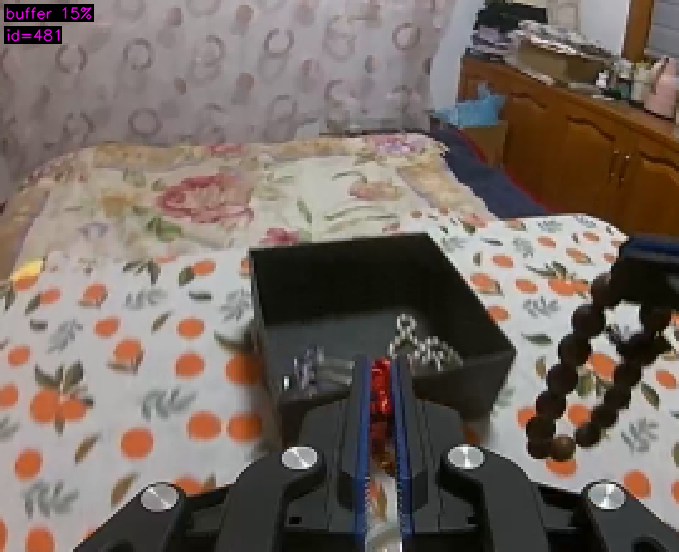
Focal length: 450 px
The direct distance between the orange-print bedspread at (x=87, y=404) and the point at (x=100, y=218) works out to 857 millimetres.
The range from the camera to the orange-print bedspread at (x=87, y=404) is 246 millimetres.
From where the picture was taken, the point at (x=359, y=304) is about 332 millimetres away.
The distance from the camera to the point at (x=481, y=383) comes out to 233 millimetres.
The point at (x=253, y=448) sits 236 millimetres from the camera.
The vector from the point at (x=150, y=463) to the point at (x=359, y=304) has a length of 184 millimetres.
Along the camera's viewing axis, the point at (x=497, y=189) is 1209 millimetres out.
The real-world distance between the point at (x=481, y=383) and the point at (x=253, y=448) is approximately 130 millimetres.
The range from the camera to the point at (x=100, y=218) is 968 millimetres.
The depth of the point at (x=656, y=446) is 228 millimetres.
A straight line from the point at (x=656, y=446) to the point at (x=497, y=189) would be 1073 millimetres long.
